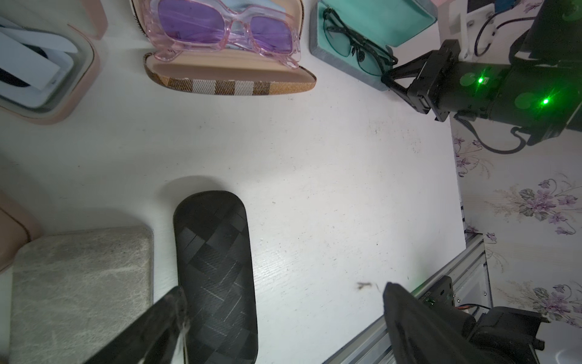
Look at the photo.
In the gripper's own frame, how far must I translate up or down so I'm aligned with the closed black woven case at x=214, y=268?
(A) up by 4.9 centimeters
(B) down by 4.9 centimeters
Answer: B
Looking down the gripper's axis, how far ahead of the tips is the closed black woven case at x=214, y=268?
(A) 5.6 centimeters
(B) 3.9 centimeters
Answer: A
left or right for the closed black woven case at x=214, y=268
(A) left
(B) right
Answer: A
